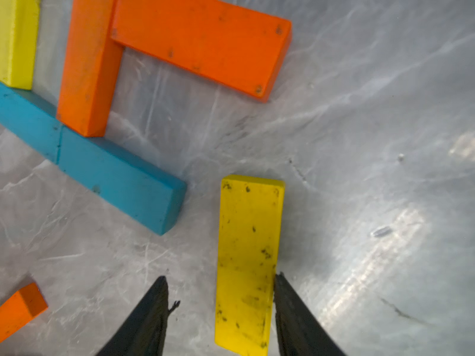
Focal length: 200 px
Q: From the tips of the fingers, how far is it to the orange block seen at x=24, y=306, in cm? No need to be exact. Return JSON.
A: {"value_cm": 21}
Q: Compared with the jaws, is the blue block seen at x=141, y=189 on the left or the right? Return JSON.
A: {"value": "left"}
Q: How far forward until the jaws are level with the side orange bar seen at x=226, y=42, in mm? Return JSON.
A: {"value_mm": 41}
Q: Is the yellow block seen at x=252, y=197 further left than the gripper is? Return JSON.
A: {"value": false}
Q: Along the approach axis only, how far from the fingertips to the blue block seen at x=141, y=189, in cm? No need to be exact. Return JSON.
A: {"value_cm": 4}
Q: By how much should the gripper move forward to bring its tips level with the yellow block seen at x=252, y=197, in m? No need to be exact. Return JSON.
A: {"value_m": 0.02}
